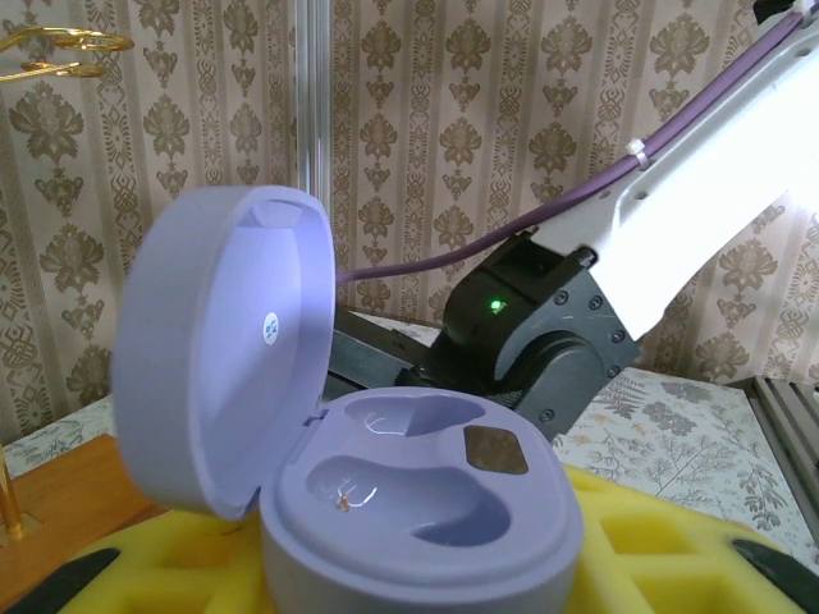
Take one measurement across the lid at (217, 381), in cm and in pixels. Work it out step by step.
Real size ≈ 3.9 cm
Edges: (200, 511), (244, 188)
Apparent size = √((244 − 200)² + (511 − 188)²) = 326 px
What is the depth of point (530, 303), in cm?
21.0
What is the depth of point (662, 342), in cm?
74.4
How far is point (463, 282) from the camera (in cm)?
25.7
